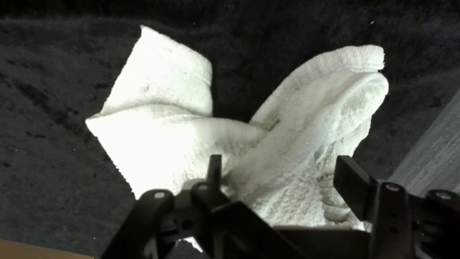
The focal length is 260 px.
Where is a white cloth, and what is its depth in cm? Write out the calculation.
Location: (162, 144)
Edge pixels: (93, 115), (364, 138)
Span in the image = √((364 − 93)² + (138 − 115)²) = 272 px
True span ≈ 19.8 cm
Distance from the camera = focal length × true span ÷ span in the image = 260 × 19.8 ÷ 272 = 18.9 cm
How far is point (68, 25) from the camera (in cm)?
17.1
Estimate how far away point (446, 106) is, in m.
0.214
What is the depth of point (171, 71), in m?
0.182
